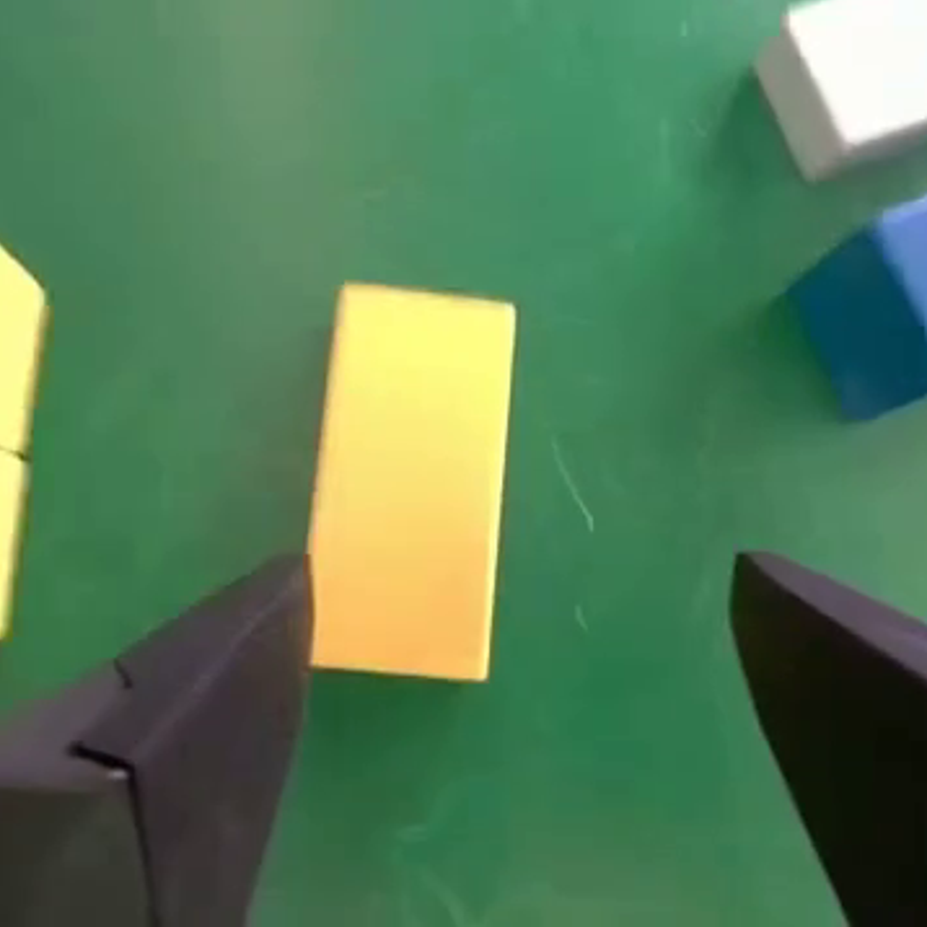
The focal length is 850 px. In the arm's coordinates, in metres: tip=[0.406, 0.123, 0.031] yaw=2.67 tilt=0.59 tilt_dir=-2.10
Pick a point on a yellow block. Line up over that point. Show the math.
Yellow block: pixel (407, 490)
Spot straight below the gripper: (519, 610)
Error right in the image ≈ -0.018 m
Error up in the image ≈ 0.016 m
Image right, in the arm's axes = (cos(yaw), sin(yaw)) = (cos(2.67), sin(2.67)) = (-0.891, 0.454)
Image up, in the arm's axes = (-sin(yaw), cos(yaw)) = (-0.454, -0.891)
Move = error right * image right + error up * image up = -0.018 * (-0.891, 0.454) + 0.016 * (-0.454, -0.891) = (0.009, -0.022) m
Goal = tip + move = (0.406, 0.123) + (0.009, -0.022) = (0.415, 0.101) m
Length of the move = sqrt(0.009^2 + (-0.022)^2) = 0.024 m
Lined up before moving (within 0.02 m)? 0.024 >= 0.02, so no
